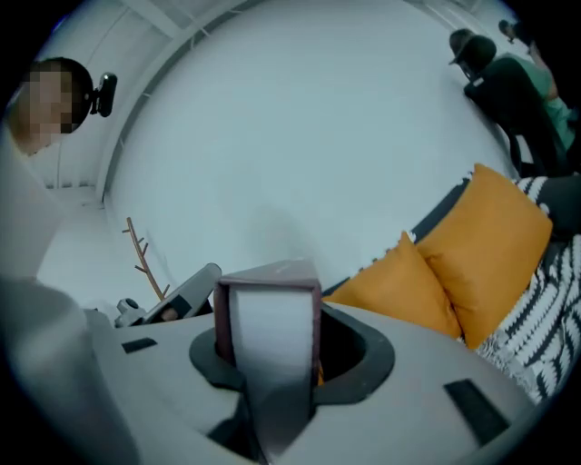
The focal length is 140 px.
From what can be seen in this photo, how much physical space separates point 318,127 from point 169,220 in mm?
932

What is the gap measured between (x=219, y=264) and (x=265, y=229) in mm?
319

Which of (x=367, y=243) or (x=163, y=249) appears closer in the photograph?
(x=367, y=243)

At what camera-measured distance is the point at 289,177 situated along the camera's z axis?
1.688 ft

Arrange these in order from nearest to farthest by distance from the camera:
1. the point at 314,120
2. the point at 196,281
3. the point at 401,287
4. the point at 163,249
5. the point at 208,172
the point at 196,281 → the point at 401,287 → the point at 314,120 → the point at 208,172 → the point at 163,249

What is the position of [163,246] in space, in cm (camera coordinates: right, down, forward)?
(-84.6, 9.7, 71.1)

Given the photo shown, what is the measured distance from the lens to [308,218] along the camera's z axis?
52.5cm

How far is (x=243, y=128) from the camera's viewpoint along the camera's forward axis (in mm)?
509

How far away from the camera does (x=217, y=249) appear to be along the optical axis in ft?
2.040

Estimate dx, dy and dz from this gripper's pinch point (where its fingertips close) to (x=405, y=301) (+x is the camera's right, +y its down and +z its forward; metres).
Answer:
(0.316, 0.138, 0.178)

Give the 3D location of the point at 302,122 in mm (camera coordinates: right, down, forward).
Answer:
(45, -444, 467)

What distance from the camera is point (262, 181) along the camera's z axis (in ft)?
1.754

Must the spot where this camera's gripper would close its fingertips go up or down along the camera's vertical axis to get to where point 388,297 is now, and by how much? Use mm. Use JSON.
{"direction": "down", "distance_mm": 128}

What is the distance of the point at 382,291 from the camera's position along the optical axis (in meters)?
0.326

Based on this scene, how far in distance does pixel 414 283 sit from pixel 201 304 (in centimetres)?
47.1

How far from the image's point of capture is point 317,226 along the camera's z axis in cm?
52.2

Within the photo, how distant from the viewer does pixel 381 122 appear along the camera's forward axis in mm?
406

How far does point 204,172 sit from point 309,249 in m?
0.613

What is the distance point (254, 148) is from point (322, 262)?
1.821 ft

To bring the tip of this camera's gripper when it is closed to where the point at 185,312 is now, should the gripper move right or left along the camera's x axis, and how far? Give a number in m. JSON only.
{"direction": "left", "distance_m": 0.100}

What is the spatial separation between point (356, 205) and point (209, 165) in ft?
2.235

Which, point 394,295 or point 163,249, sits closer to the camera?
point 394,295

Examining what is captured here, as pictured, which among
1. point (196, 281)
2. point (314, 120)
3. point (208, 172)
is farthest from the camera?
point (208, 172)

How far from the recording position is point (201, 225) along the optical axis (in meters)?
0.620

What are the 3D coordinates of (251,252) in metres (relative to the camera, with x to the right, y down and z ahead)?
(-0.179, 0.089, 0.589)

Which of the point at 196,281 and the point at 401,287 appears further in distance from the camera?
the point at 401,287

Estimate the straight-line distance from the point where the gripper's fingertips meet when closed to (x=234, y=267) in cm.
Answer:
58.6
